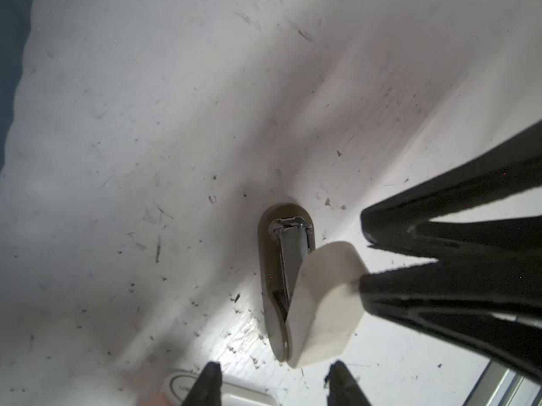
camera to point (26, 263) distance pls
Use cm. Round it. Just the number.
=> 11
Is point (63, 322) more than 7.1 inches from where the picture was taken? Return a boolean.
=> False
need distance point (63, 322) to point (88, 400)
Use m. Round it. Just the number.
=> 0.03
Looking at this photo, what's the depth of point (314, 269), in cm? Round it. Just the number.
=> 10
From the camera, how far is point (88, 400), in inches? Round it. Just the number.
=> 5
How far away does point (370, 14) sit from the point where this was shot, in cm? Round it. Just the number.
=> 16
